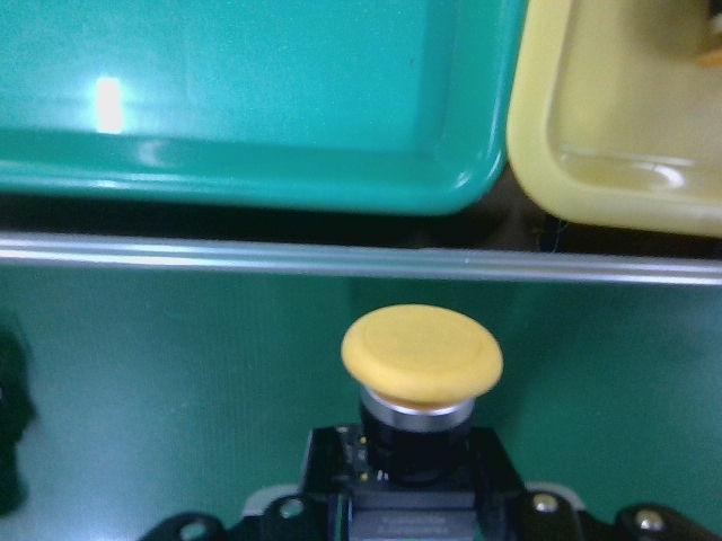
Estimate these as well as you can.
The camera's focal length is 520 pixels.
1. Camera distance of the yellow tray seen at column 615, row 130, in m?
0.225
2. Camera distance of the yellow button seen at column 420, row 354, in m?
0.134
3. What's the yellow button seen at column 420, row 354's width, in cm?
4.1
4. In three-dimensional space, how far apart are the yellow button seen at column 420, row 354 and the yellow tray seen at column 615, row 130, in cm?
15.4
